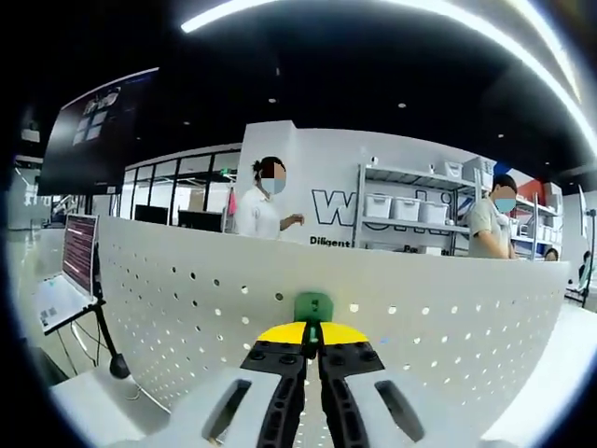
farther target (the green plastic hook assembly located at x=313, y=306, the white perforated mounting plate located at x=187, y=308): white perforated mounting plate
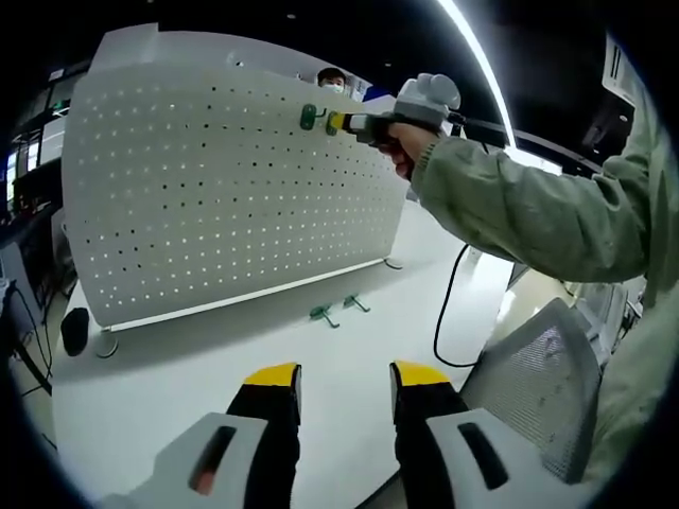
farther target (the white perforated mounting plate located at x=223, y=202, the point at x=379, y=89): point at x=379, y=89
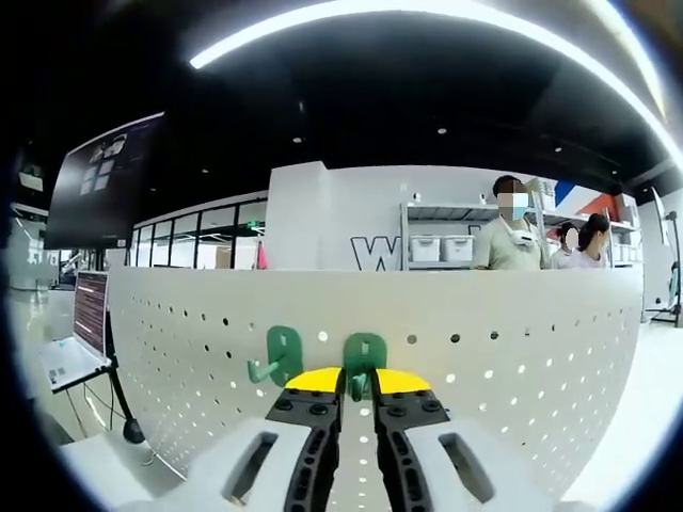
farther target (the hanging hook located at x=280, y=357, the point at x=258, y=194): point at x=258, y=194
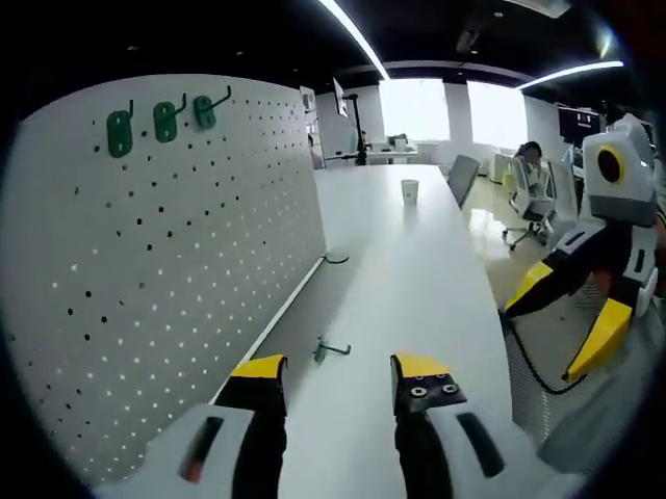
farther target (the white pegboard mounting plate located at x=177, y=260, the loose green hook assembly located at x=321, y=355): loose green hook assembly
